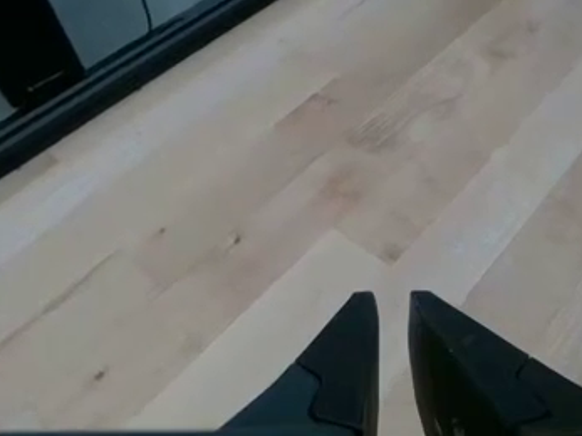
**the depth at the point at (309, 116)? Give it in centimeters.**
It's about 41.0cm away.

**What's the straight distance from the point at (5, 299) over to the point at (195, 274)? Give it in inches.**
About 4.4in, straight-line.

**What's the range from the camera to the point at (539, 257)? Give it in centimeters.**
Approximately 32.3cm.

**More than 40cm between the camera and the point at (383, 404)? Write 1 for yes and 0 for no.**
0

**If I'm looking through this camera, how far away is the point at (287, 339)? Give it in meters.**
0.308m, roughly.

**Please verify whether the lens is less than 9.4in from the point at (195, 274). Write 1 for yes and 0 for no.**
0

